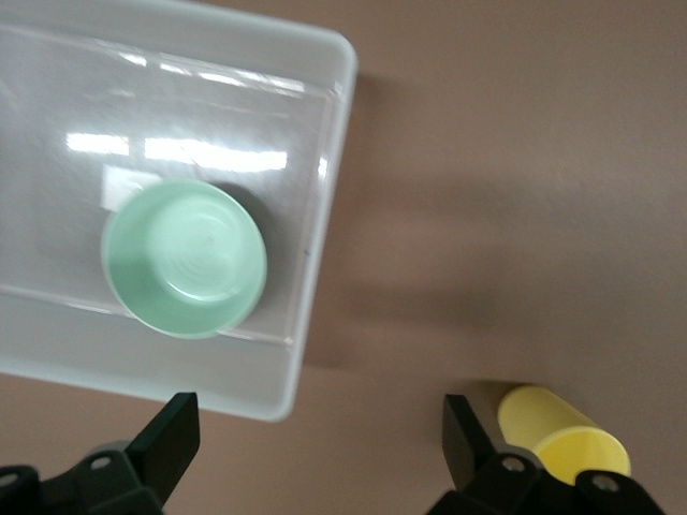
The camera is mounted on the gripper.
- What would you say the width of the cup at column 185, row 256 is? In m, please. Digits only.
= 0.129
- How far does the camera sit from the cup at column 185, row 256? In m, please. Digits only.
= 0.353
